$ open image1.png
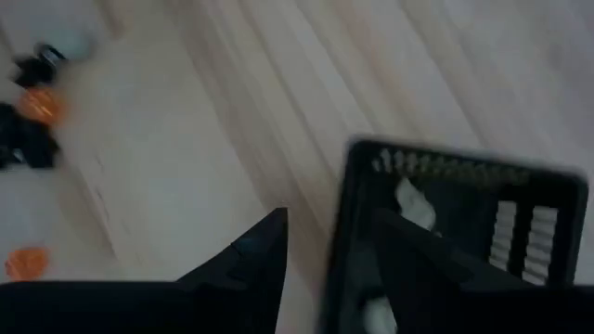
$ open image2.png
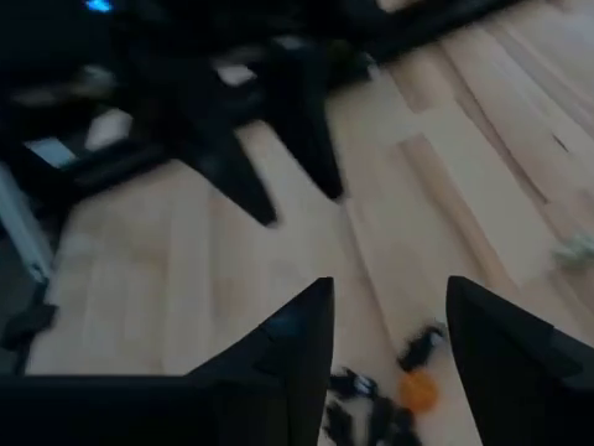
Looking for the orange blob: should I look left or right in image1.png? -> left
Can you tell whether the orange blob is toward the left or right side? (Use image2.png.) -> right
